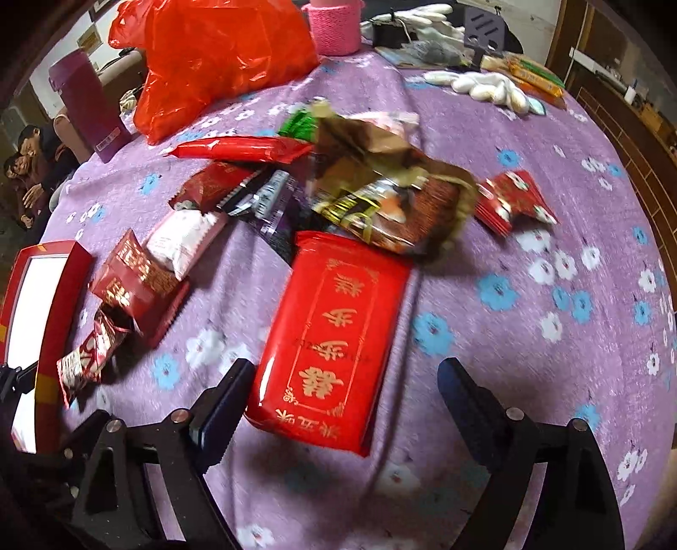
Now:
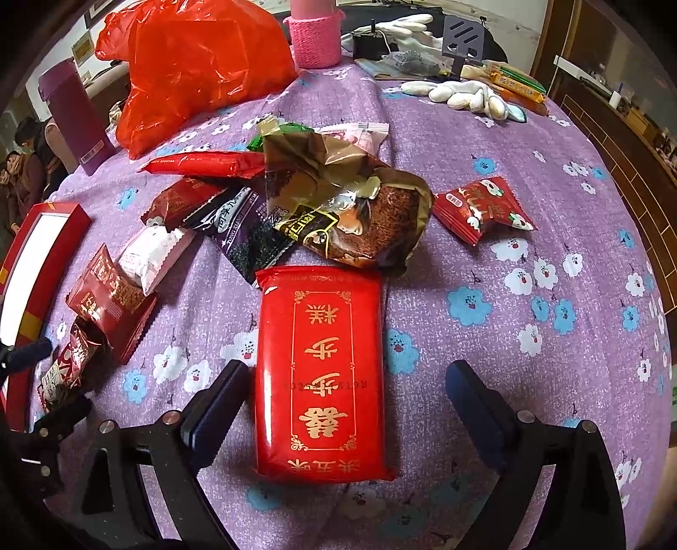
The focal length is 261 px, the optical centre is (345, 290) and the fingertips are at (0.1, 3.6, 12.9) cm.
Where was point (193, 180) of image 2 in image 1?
[225, 164]
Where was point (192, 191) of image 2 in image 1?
[225, 175]
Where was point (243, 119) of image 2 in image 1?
[268, 104]
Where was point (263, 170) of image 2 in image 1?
[306, 154]
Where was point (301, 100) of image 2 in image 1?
[326, 87]
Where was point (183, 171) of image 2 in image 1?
[213, 155]
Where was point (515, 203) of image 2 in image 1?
[539, 197]
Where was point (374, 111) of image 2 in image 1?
[401, 101]
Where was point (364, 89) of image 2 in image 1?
[389, 78]
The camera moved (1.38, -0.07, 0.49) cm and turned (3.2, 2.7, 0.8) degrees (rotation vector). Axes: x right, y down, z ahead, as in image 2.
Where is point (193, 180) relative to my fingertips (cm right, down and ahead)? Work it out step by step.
In image 1: (225, 164)
Lens distortion: too large to triangulate
Estimated depth ~ 13.9 cm
Right of the camera ~ -10.0 cm
Down from the camera ~ -7.3 cm
From the fingertips = (right, down, depth) - fingertips = (-10.0, -7.3, 13.9) - (0.1, 3.6, 12.9) = (-10.1, -10.9, 1.0) cm
Between the fingers? no
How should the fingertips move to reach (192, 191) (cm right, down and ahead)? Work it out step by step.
In image 1: (225, 175)
Lens distortion: too large to triangulate
Estimated depth ~ 13.4 cm
Right of the camera ~ -9.5 cm
Down from the camera ~ -6.2 cm
From the fingertips = (right, down, depth) - fingertips = (-9.5, -6.2, 13.4) - (0.1, 3.6, 12.9) = (-9.6, -9.8, 0.5) cm
Between the fingers? no
